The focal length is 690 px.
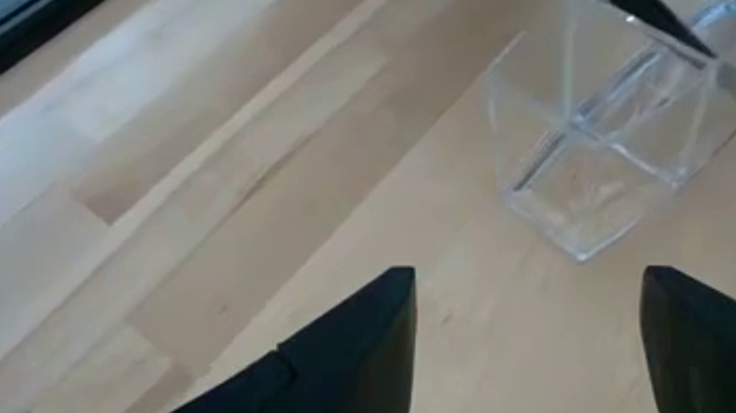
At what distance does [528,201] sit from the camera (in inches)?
12.04

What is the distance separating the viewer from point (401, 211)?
316mm

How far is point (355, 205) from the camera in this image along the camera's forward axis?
0.32 meters

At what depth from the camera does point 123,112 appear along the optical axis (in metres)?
0.39

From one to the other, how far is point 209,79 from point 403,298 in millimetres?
323

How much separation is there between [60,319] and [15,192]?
0.283 ft

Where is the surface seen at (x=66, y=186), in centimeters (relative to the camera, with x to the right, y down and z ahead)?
(-15.0, -1.1, 36.3)

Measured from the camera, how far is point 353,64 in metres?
0.38

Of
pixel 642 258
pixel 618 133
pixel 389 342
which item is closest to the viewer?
pixel 389 342

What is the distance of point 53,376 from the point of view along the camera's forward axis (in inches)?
11.87

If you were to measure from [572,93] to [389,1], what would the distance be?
0.13 metres

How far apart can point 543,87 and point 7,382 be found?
27.7 centimetres

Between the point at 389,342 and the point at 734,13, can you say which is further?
the point at 734,13

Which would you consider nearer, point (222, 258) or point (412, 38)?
point (222, 258)

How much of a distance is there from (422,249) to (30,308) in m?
0.18

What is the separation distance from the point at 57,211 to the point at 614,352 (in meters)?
0.27

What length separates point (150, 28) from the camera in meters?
0.43

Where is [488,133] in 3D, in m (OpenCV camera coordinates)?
(0.060, -0.036, 0.332)

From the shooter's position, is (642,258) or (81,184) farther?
(81,184)

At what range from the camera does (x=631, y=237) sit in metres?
0.28

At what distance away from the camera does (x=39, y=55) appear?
428mm

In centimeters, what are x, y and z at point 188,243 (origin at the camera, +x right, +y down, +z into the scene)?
(-8.2, 1.7, 32.9)

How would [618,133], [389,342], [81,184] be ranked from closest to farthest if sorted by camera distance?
[389,342]
[618,133]
[81,184]
